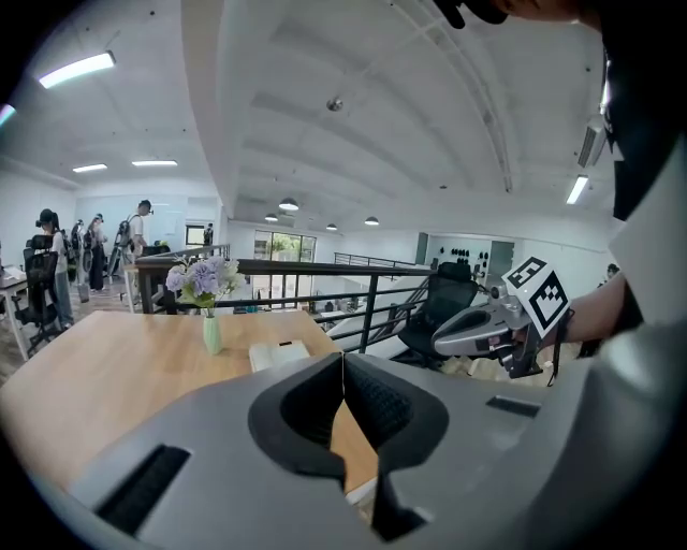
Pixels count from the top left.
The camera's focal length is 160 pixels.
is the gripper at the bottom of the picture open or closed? closed, the tips are touching
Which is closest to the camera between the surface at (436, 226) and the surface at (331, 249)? The surface at (436, 226).
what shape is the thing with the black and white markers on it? a cube
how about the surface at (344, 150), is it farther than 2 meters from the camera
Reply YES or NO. YES.
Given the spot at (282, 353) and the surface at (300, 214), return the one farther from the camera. The surface at (300, 214).
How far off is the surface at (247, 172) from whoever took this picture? 3.77 meters.
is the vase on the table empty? no, it has flowers in it.
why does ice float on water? ice is less dense than liquid water, so it floats.
